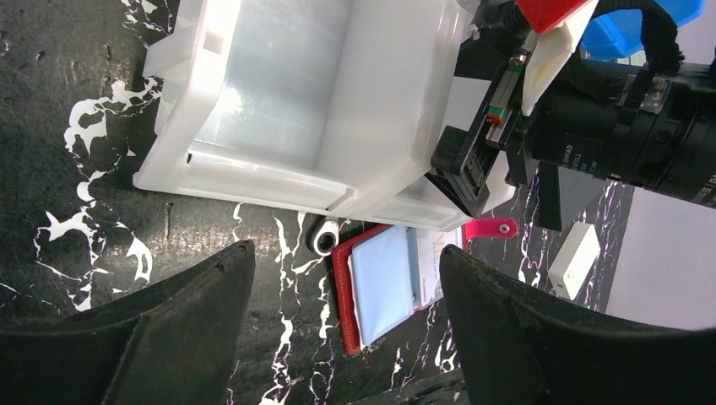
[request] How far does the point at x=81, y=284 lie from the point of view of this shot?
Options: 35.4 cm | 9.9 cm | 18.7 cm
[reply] 18.7 cm
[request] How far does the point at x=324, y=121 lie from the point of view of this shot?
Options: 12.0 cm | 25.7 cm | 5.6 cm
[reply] 25.7 cm
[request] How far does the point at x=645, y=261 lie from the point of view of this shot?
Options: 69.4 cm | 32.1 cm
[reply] 69.4 cm
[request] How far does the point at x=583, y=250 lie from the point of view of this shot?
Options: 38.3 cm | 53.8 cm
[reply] 53.8 cm
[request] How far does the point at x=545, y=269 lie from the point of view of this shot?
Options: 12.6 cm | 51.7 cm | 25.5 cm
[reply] 51.7 cm
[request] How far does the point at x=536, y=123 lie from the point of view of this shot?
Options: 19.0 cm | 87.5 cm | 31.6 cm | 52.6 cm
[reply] 19.0 cm
